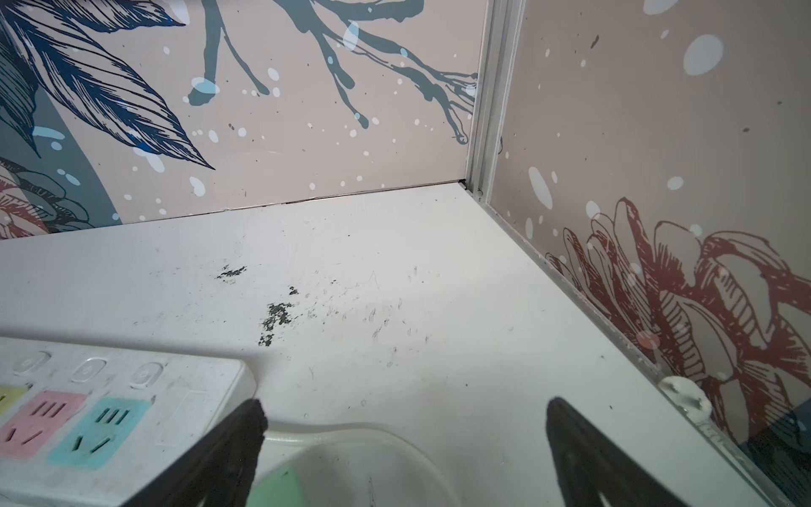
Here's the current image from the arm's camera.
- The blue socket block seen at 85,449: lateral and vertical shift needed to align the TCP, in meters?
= 0.172 to the left / 0.074 down
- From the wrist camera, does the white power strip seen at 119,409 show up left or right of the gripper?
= left
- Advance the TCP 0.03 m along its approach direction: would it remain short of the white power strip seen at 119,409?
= Yes
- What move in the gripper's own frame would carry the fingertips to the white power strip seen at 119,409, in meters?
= 0.170 to the left / 0.070 down / 0.052 forward
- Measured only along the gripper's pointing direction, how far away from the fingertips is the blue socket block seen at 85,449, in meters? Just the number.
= 0.032
